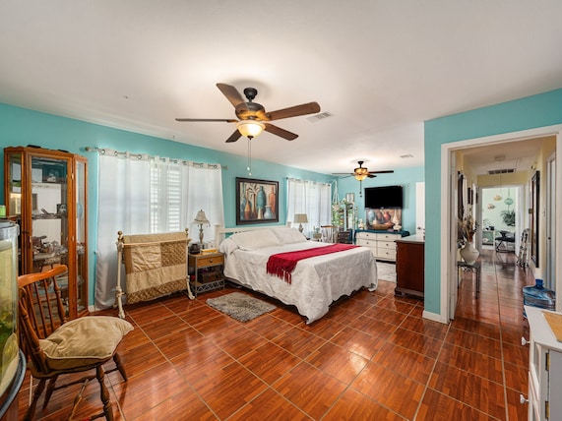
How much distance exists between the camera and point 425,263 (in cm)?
309

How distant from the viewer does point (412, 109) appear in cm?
276

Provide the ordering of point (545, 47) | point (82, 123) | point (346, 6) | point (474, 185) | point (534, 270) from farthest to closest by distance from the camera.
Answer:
point (474, 185)
point (534, 270)
point (82, 123)
point (545, 47)
point (346, 6)

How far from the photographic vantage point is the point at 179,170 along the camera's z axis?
3.83 metres

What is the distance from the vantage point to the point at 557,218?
2359mm

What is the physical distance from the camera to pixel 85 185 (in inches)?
110

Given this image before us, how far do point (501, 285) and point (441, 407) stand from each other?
3.78m

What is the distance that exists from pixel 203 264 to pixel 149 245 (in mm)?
899

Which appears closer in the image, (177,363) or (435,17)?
(435,17)

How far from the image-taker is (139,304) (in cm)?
327

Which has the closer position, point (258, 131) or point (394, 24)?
point (394, 24)

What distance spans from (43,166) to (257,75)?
8.12 feet

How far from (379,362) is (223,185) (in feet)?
11.8

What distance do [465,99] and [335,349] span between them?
9.07ft

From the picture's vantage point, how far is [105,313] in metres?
2.96

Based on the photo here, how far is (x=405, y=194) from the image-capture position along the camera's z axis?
261 inches

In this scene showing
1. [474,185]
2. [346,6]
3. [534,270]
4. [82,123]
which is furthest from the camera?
[474,185]

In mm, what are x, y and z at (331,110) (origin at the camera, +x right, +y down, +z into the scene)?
(554, -1132, 2776)

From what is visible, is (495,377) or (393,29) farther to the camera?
(495,377)

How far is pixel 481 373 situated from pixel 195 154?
14.3 feet

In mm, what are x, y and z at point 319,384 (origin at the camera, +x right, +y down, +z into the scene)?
(283, 1324, 1862)

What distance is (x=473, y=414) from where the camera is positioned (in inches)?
64.4

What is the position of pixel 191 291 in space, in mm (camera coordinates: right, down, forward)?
(-1410, 1264, 3686)
